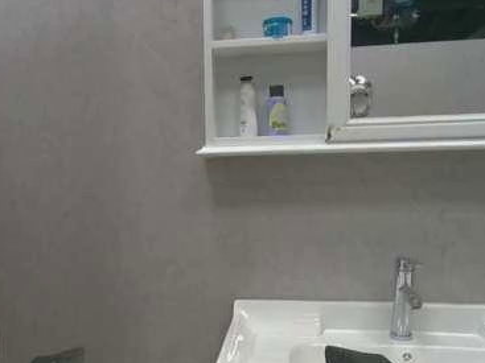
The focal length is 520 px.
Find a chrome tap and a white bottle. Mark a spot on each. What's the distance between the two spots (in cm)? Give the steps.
Chrome tap: pixel (407, 300), depth ≈ 117.2 cm
White bottle: pixel (249, 128), depth ≈ 123.3 cm
Gap across the image ≈ 53.2 cm
Depth gap = 123.3 - 117.2 = 6.1 cm
Distance = √(gap across the image² + depth gap²) = √(53.2² + 6.1²) = 53.5 cm
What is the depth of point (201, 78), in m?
1.290
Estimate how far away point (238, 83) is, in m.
1.274
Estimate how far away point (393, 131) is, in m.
1.092
